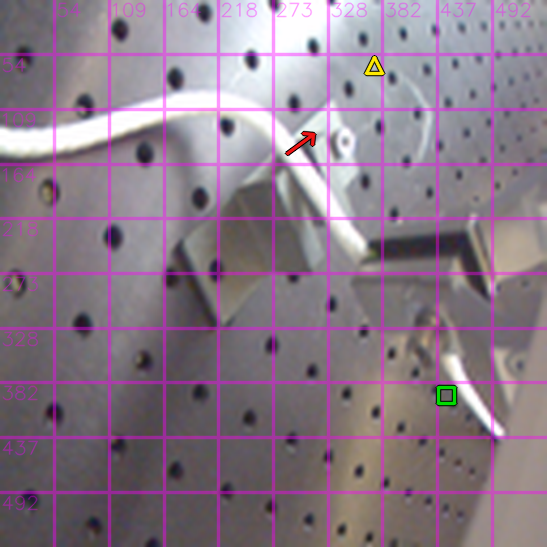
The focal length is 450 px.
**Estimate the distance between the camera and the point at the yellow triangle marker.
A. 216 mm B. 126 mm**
A

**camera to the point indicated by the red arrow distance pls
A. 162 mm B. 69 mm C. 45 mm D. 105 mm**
A

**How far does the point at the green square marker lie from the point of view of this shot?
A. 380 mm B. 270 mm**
B

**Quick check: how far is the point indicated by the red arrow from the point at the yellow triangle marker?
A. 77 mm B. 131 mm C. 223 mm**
A

